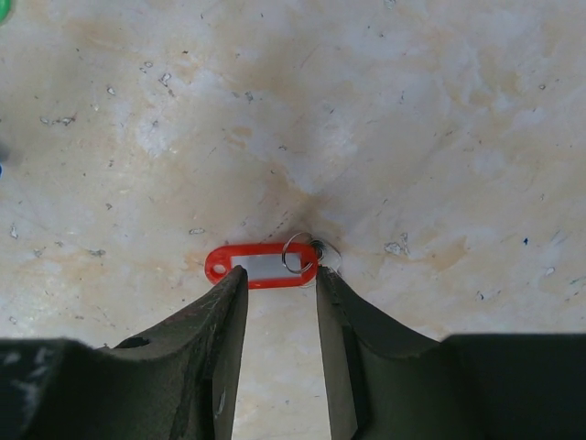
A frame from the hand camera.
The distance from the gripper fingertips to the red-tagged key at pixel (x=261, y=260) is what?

11 mm

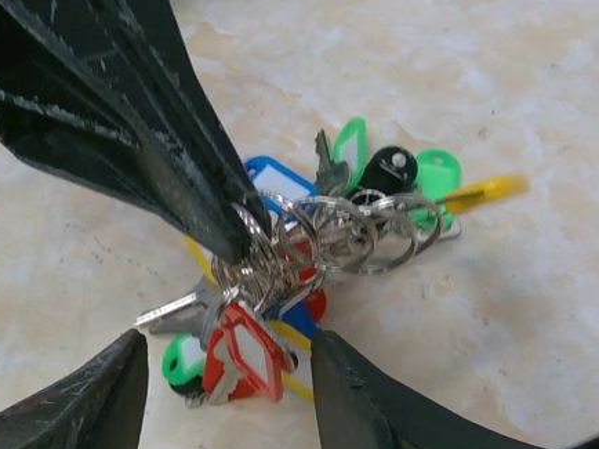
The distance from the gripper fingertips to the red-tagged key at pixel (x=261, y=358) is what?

18 mm

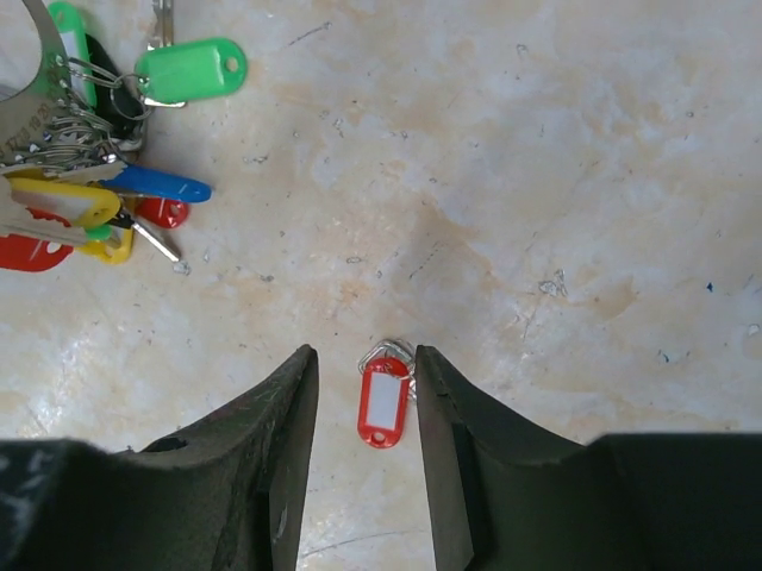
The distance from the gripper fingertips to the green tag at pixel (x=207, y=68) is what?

140 mm

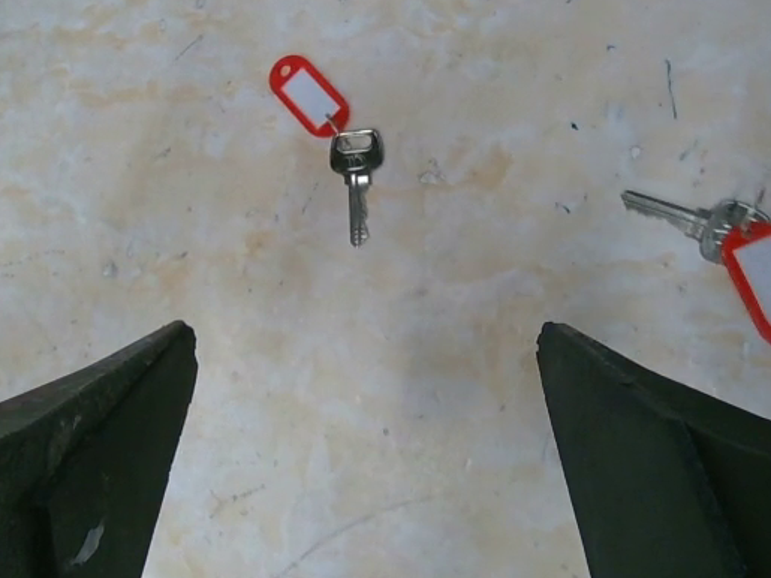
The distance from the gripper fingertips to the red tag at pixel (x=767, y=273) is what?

158 mm

